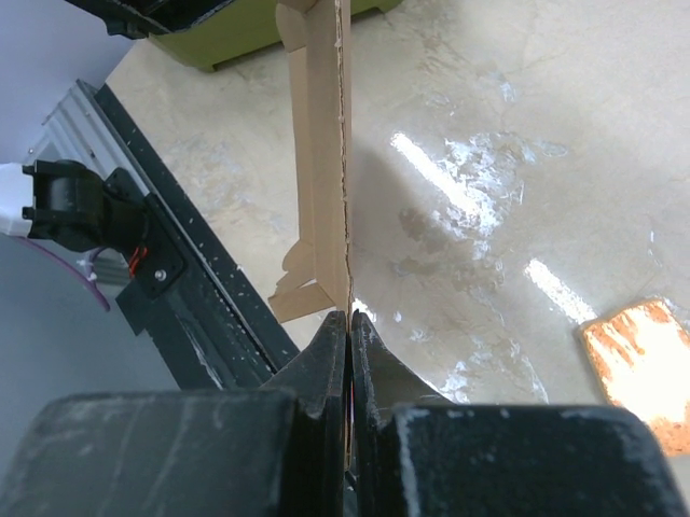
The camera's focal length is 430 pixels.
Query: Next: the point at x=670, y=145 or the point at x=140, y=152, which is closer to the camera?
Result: the point at x=670, y=145
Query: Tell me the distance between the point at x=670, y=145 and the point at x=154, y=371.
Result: 600 mm
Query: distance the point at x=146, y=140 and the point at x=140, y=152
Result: 19 mm
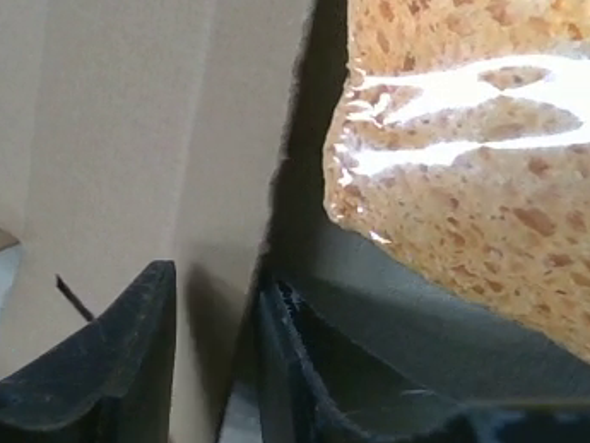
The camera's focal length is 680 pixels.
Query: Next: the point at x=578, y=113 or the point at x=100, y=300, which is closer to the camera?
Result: the point at x=578, y=113
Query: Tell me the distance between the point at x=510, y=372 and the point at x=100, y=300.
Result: 126 mm
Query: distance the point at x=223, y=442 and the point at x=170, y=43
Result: 103 mm
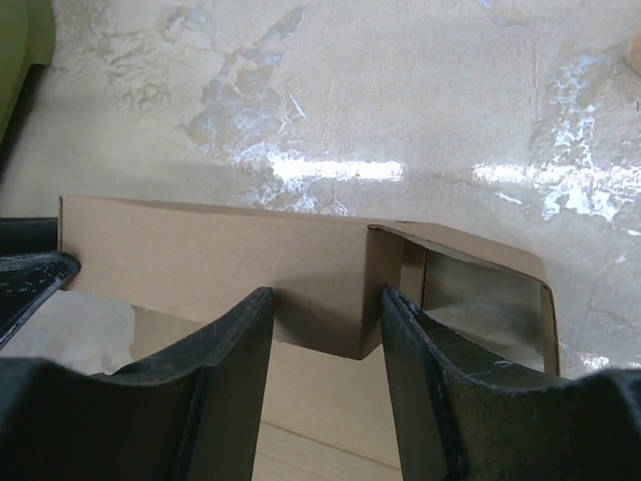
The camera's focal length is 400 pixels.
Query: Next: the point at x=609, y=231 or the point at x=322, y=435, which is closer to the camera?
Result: the point at x=609, y=231
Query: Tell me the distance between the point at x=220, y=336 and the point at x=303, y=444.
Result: 189 mm
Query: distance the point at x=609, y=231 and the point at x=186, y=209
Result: 188 mm
